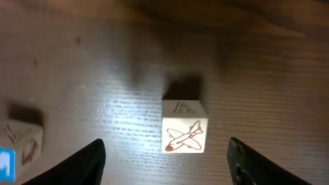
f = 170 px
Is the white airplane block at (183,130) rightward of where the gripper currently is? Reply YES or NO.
YES
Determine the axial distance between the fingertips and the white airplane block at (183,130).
about 0.7 inches
